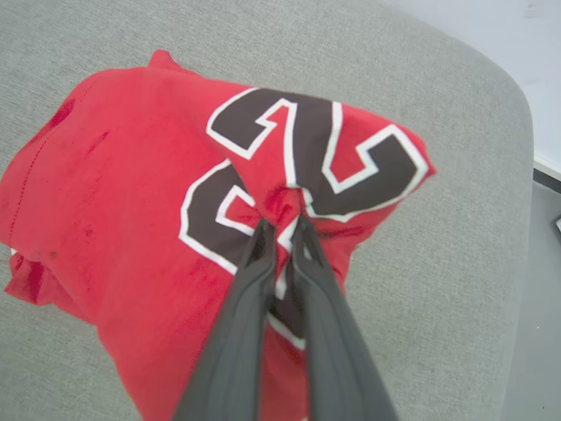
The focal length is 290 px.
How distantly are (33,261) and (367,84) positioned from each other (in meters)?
0.282

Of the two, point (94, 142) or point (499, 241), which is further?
point (499, 241)

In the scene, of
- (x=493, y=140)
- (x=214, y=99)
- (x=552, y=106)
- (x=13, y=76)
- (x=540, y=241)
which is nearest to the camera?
(x=214, y=99)

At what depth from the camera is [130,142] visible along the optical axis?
0.138 meters

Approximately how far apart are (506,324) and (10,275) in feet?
1.244

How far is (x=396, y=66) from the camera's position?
28.0cm

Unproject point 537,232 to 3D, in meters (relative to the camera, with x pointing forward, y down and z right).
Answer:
(0.744, 0.059, 0.683)

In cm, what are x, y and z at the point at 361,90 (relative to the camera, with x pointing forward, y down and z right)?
(26.2, -11.0, 7.4)

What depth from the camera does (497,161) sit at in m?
0.282

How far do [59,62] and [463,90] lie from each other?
37.2cm

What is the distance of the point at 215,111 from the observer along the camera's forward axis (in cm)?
11.2

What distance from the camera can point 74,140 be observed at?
0.155 meters

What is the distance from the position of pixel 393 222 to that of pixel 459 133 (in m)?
0.124

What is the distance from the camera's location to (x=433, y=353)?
221 mm

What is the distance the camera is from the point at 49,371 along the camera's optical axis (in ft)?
0.595

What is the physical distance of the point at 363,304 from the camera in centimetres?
21.9

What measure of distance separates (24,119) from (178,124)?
157 mm

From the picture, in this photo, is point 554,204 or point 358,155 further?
point 554,204

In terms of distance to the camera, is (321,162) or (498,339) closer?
(321,162)

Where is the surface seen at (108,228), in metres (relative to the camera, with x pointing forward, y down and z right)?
(0.133, 0.008, -0.080)

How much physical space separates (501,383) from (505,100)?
0.289 metres

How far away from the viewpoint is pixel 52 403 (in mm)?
180

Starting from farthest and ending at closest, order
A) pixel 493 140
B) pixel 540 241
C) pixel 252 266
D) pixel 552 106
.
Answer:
1. pixel 540 241
2. pixel 552 106
3. pixel 493 140
4. pixel 252 266
